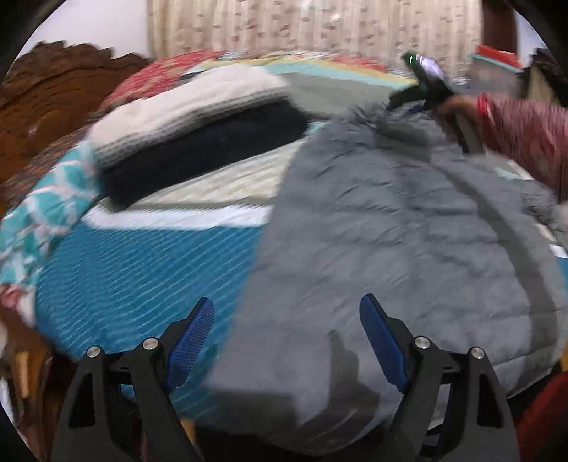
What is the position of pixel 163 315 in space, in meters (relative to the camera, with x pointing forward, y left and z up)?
(0.217, 0.142, -0.088)

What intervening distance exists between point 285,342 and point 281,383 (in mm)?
41

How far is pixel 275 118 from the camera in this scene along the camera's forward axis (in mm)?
395

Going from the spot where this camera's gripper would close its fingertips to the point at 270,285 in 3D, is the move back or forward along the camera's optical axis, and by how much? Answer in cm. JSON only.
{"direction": "forward", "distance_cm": 10.3}

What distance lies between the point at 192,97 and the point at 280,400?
0.492 m

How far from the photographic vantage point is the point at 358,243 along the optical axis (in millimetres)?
255

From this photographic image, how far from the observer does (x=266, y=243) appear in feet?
0.889

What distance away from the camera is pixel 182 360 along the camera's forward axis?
0.236 feet

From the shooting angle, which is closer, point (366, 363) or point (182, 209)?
point (366, 363)

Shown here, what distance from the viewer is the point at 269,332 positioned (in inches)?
7.93

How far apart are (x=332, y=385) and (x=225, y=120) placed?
42.5cm

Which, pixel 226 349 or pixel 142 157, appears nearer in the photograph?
pixel 226 349

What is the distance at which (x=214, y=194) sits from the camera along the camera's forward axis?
0.334m

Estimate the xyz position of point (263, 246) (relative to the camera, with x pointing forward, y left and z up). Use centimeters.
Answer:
(26.9, 2.6, -0.7)

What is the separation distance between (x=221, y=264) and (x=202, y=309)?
166mm

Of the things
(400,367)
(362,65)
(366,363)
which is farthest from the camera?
(362,65)

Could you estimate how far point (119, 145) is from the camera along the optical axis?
0.254 meters

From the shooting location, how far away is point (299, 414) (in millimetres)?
148

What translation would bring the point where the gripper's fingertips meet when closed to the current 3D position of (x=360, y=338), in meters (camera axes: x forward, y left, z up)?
(0.058, -0.074, -0.060)

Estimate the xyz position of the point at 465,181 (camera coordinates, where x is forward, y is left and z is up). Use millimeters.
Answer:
(303, -350, 116)

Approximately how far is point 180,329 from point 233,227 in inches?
8.79

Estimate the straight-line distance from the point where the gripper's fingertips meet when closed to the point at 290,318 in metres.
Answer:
0.089

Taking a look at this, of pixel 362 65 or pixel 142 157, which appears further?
pixel 362 65

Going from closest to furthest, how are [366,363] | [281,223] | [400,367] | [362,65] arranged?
[400,367] → [366,363] → [281,223] → [362,65]

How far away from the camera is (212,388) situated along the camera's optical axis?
165 mm

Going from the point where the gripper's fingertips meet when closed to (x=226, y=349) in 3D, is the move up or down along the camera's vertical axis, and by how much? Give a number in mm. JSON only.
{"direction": "down", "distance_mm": 72}

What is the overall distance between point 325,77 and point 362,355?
761 mm
